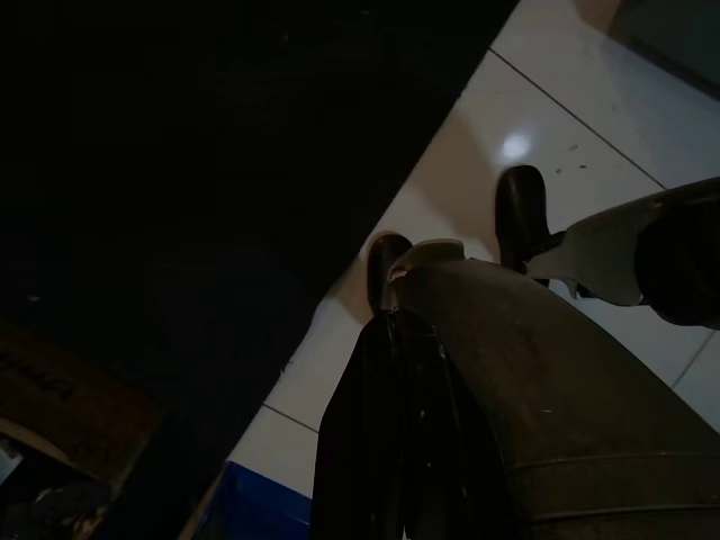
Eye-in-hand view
Estimate the distance between the camera and the spot at (628, 443). Reply in plain English.
Somewhere near 8.5 cm.
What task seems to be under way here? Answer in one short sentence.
No clear task can be seen; the camera is just pointing down toward the floor and someone's feet.
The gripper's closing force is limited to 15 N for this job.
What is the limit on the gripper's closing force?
15 N
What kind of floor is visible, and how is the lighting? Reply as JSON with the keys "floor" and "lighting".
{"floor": "pale tiles", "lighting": "dim"}
Find the depth of the point at (68, 399). Reply in plain English.
It's roughly 47.2 cm from the lens.
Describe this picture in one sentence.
A dim, tilted view looks down past dark gripper parts at a pair of dark shoes on a pale tiled floor, beside a large black area, with a brown box-like object and something blue at the lower left.
Can you see whether the spot at (627, 216) or the spot at (108, 369) is farther from the camera? Reply in plain English.
The spot at (108, 369), it's more distant.
